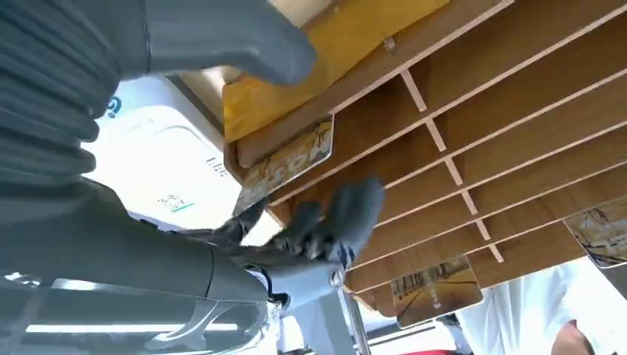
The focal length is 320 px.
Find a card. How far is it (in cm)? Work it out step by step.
Location: (436, 291)
Edge pixels: (395, 305), (475, 277)
Size in the image = sqrt((475 - 395)**2 + (305 - 277)**2) = 85 px
Real size ~ 5.1 cm
Distance = focal length * real size / size in the image = 320 * 5.1 / 85 = 19.2 cm
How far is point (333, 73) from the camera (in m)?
0.151
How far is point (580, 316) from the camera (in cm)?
64.0
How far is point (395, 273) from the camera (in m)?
0.217
